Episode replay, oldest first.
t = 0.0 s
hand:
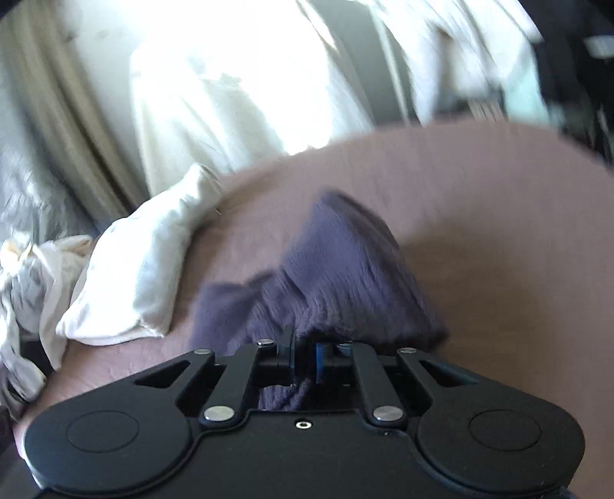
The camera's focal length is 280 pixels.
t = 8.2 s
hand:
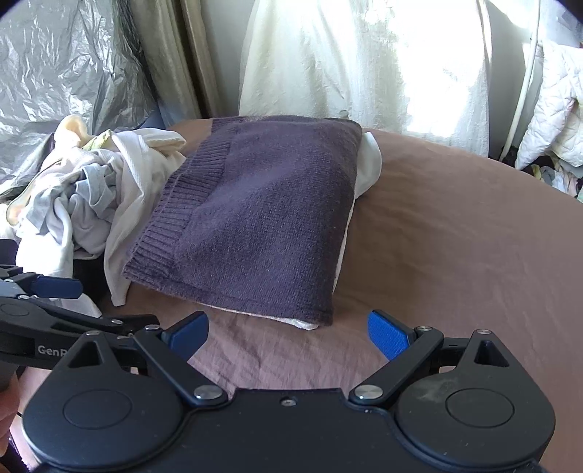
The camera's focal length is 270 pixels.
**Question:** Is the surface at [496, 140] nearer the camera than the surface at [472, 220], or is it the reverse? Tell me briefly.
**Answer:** Pretty sure it's the surface at [472, 220].

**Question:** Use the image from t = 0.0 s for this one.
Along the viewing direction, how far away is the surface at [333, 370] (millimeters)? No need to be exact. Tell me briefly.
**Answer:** That's 91 millimeters.

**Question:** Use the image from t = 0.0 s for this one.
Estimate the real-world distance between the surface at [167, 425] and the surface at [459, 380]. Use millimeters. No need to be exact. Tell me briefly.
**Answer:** About 77 millimeters apart.

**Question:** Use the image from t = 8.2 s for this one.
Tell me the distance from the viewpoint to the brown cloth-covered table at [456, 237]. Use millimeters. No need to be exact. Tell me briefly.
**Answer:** The depth is 402 millimeters.

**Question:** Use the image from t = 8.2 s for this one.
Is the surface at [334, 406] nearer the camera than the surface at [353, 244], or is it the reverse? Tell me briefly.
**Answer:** the surface at [334, 406]

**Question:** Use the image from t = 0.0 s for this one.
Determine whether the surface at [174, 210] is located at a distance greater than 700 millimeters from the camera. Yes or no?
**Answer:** no

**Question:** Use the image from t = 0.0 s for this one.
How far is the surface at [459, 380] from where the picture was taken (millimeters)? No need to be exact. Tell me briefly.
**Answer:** I'd say 69 millimeters.

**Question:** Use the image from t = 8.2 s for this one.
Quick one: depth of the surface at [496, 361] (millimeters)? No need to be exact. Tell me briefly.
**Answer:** Close to 65 millimeters.

